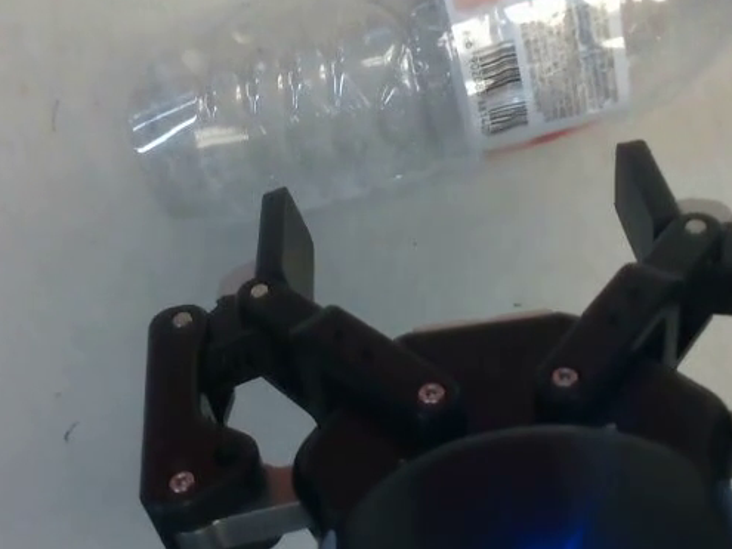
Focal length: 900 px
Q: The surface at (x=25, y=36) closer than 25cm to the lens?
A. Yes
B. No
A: B.
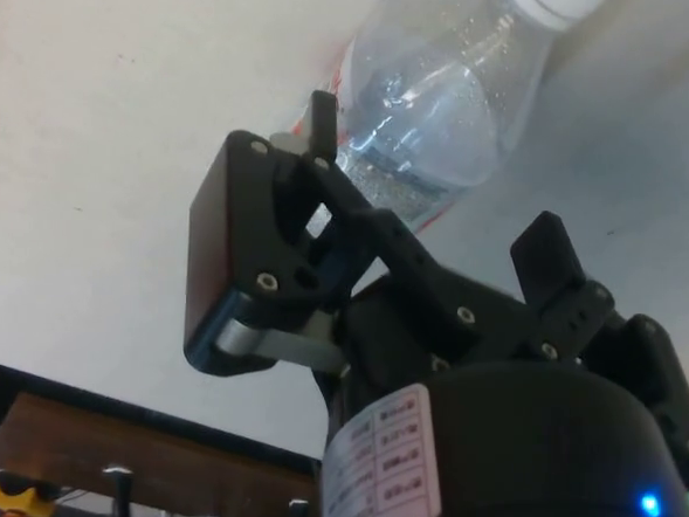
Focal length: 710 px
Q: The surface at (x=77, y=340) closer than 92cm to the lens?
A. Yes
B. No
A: A.
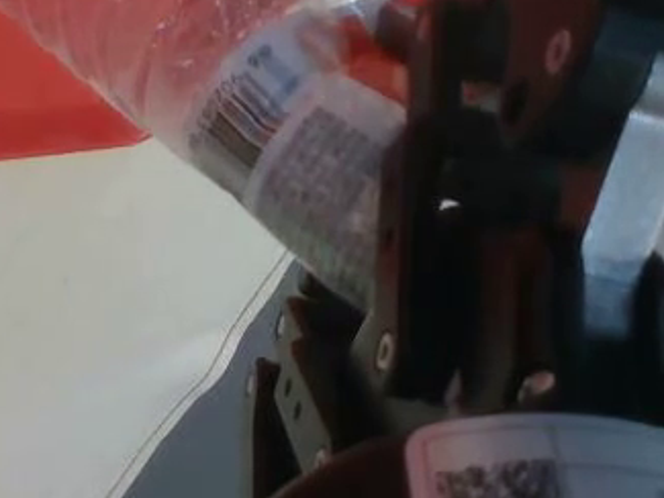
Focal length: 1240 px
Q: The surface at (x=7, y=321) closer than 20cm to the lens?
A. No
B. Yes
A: A.
